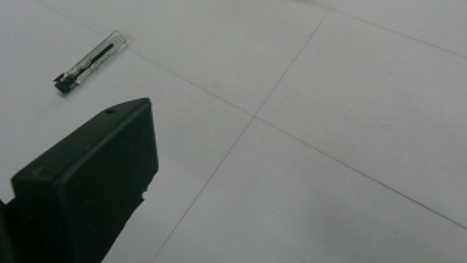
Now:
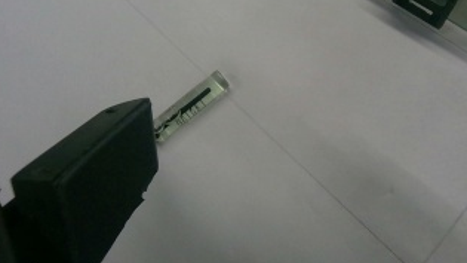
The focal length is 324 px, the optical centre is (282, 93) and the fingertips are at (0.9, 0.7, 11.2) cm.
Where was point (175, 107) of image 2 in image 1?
[87, 58]
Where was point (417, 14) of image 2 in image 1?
out of view
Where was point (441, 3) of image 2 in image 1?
out of view
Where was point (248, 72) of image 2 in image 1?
[140, 31]
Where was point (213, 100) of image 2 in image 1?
[115, 52]
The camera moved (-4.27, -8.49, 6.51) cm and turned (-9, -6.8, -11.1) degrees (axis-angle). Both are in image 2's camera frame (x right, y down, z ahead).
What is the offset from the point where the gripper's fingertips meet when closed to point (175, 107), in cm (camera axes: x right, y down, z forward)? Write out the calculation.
Same point in image 1: (87, 58)
Lens distortion: small
With the camera's turn undone = (87, 58) rotated by (9, 6.8, 11.1) degrees = (145, -24)
Disparity in y = -24 - 107 = -131 px
Pixels from centre = -24 - 93 = -117 px
Depth = (focal length * move down - pixels from centre * move ahead) / disparity = (324 * (-8.49) - (-117) * 6.51) / (-131) = (-2750.76 - (-761.67)) / (-131) = -1989.09 / (-131) = 15.2 cm
Right of the camera = (x - centre x) * depth / focal length = (175 - 282) * 15.2 / 324 = -5.0 cm
Down from the camera = (y - centre y) * depth / focal length = (107 - 93) * 15.2 / 324 = 0.7 cm
Offset = (right, down, depth) - fingertips = (-5.0, 0.7, 15.2) - (0.9, 0.7, 11.2) = (-5.9, 0.0, 4.0) cm
Between the fingers? no
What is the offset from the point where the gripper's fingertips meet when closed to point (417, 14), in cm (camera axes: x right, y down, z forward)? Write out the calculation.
Same point in image 1: out of view, so can't triangulate
Depth ~ 15.4 cm
Right of the camera = (x - centre x) * depth / focal length = (417 - 282) * 15.4 / 324 = 6.4 cm
Down from the camera = (y - centre y) * depth / focal length = (14 - 93) * 15.4 / 324 = -3.8 cm
Offset = (right, down, depth) - fingertips = (6.4, -3.8, 15.4) - (0.9, 0.7, 11.2) = (5.5, -4.5, 4.2) cm
Between the fingers? no
